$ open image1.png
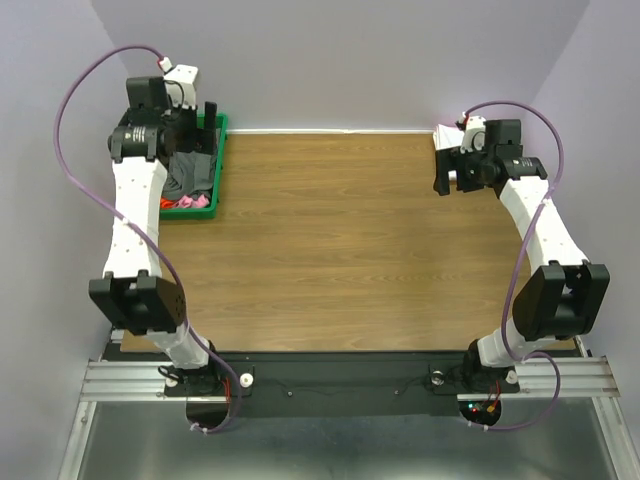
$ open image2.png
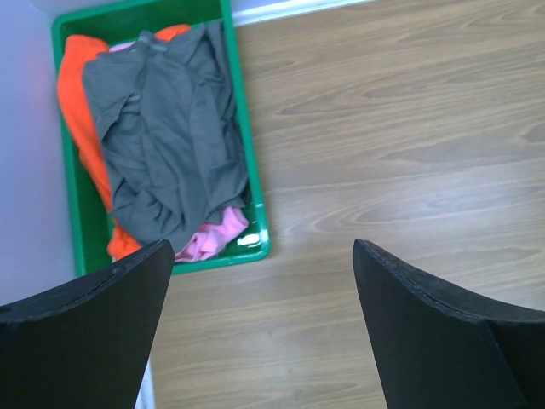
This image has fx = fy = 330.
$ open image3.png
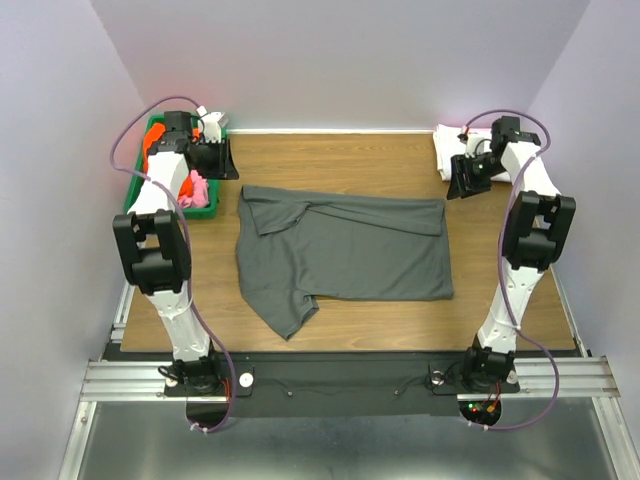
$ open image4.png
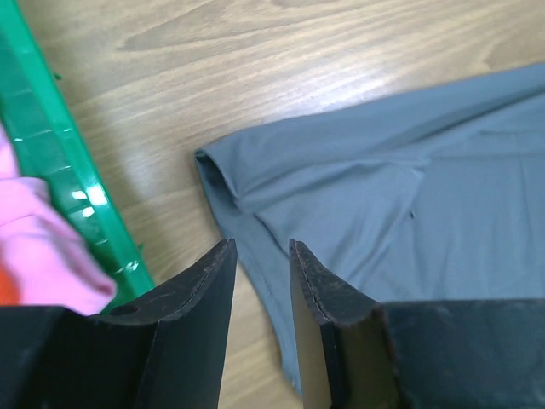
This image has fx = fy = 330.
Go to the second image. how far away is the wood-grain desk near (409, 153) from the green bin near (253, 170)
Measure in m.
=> Around 0.218m.
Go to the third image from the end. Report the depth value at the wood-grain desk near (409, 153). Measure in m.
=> Around 0.455m.
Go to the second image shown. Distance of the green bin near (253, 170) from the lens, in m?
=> Its depth is about 0.403m.
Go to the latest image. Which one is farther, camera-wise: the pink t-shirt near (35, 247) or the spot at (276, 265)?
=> the spot at (276, 265)
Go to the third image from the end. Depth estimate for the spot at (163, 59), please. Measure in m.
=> 0.434m from the camera.
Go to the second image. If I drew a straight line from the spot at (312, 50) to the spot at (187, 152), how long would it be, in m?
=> Close to 0.235m.
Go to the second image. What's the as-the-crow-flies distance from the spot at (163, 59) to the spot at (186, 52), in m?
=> It's about 0.033m.
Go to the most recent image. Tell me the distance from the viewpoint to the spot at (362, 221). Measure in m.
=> Roughly 0.299m.
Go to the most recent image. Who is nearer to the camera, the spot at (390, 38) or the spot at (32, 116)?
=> Pretty sure it's the spot at (32, 116).
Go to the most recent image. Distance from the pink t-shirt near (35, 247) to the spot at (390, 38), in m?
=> Roughly 0.320m in a straight line.
